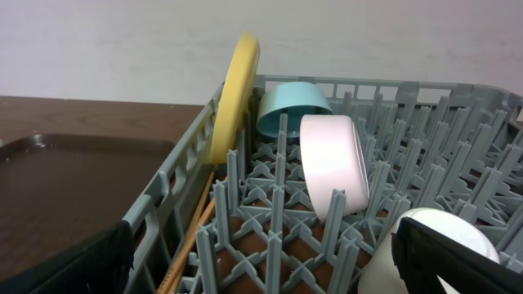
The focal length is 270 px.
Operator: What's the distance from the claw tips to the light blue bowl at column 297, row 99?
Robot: around 28.3 cm
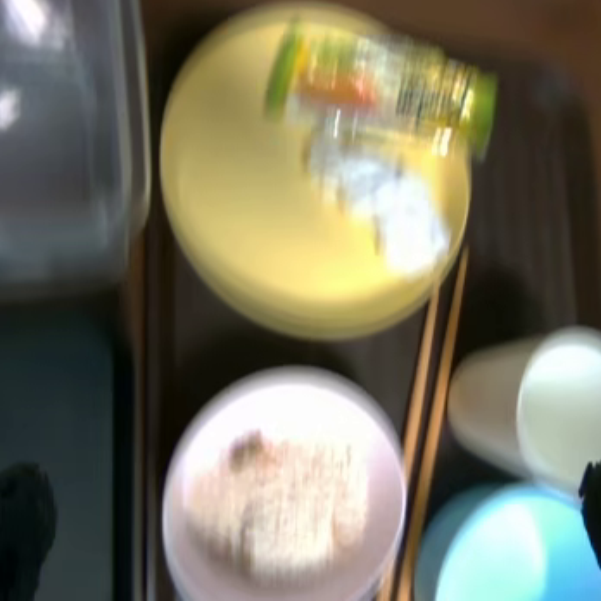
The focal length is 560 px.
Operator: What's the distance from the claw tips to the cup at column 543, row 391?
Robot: around 23.6 cm
